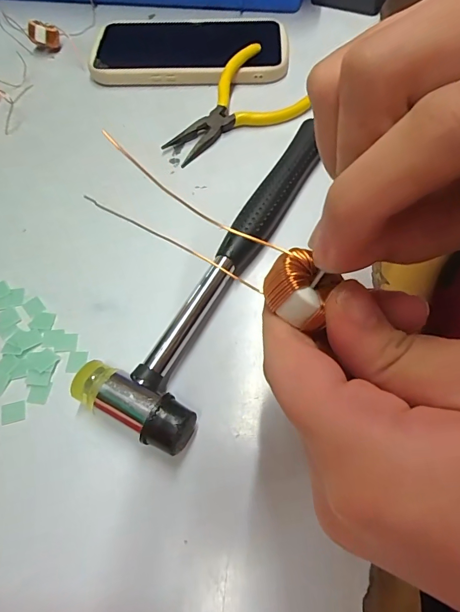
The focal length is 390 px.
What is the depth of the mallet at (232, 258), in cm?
22.9
